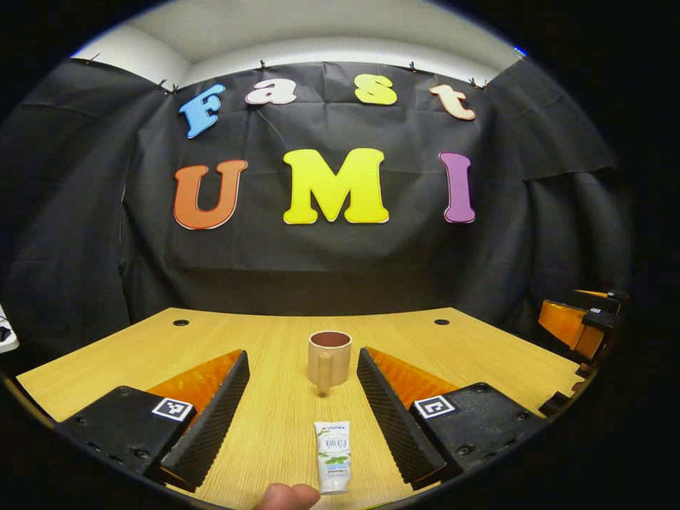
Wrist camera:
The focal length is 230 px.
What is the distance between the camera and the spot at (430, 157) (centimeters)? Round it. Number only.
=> 72
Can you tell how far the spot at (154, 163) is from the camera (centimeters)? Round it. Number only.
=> 57
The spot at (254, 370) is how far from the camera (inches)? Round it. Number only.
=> 13
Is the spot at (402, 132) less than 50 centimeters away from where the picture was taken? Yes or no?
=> no
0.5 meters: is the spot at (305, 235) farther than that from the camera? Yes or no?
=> yes
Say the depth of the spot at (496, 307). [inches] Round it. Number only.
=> 28
